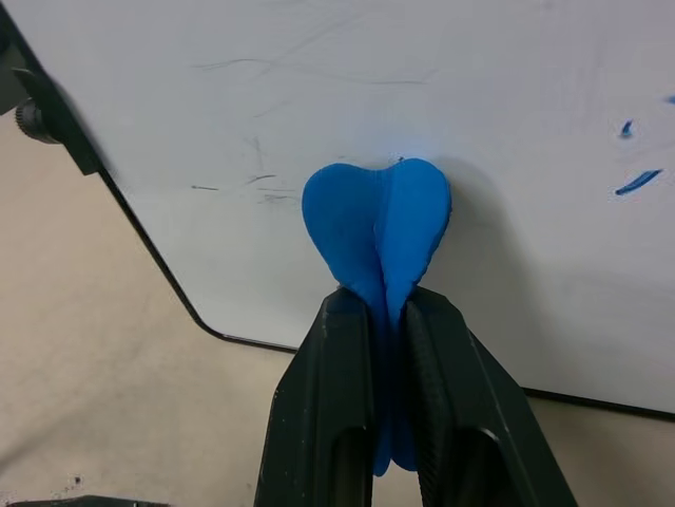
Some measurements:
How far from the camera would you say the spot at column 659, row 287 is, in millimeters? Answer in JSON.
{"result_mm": 102}
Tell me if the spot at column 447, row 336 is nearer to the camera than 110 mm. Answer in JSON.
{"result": true}
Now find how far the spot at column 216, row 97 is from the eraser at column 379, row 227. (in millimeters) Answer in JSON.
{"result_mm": 52}
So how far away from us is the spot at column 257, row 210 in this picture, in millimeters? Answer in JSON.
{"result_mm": 124}
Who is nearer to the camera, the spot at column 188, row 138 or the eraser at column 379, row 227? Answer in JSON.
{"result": "eraser at column 379, row 227"}
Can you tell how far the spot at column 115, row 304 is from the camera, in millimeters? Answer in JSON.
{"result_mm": 226}
